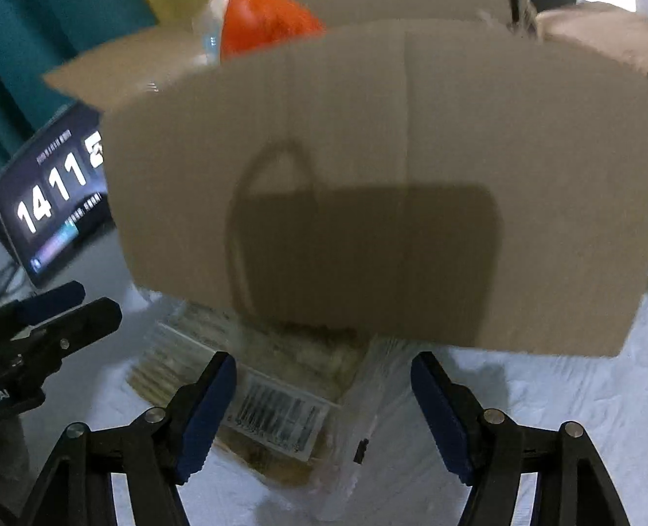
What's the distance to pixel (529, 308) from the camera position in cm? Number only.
8.5
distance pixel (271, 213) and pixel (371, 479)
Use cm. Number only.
11.1
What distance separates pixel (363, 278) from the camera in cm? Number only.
10.2
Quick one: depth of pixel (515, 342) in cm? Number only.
9.1
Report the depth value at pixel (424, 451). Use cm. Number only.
10.0
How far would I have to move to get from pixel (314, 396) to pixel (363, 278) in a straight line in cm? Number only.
5.0
